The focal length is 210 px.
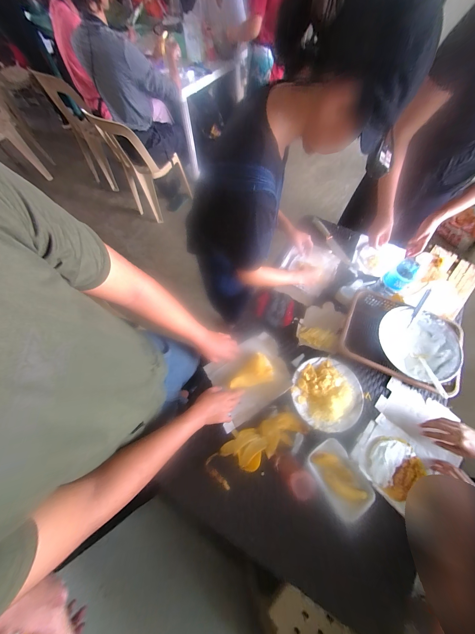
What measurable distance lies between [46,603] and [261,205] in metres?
0.793

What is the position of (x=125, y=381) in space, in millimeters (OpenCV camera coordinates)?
(-189, 108, 347)

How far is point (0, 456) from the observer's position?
17.9 centimetres

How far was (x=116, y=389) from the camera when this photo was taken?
31.6 cm

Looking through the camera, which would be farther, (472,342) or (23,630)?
(472,342)

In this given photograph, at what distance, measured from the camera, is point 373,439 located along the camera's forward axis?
69.4 centimetres

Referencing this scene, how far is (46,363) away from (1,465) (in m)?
0.090

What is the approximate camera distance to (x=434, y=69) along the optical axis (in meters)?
0.673

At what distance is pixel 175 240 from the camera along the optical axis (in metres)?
2.158

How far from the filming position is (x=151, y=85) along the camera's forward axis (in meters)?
1.505

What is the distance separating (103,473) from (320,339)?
27.83 inches

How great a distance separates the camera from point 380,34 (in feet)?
1.245

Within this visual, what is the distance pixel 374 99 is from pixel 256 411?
79.7 cm

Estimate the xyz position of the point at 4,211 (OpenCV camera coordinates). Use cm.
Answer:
(-20.8, -9.4, 18.3)

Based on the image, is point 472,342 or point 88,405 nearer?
point 88,405

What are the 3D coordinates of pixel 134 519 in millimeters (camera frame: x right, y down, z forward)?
(-424, 838, 851)

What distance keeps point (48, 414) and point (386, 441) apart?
2.946 ft

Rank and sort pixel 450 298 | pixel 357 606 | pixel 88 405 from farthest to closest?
pixel 450 298 > pixel 357 606 > pixel 88 405

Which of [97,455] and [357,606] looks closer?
[97,455]

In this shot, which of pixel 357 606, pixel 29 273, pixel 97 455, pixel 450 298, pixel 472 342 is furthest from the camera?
pixel 472 342

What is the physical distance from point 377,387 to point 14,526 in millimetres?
933

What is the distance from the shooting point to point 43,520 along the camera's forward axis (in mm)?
258

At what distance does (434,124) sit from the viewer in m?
0.736
